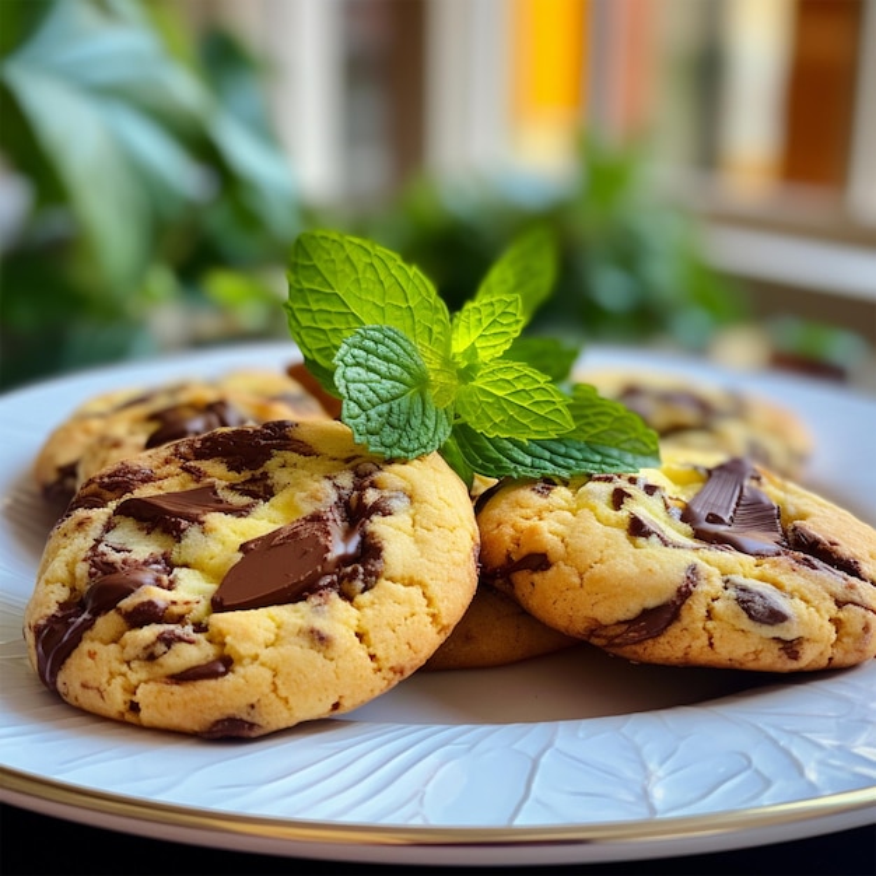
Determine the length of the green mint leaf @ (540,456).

36 mm

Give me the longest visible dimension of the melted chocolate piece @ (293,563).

31 mm

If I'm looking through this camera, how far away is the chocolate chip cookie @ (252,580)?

279 mm

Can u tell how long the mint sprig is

74 mm

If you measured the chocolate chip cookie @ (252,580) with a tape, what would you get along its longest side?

74 mm

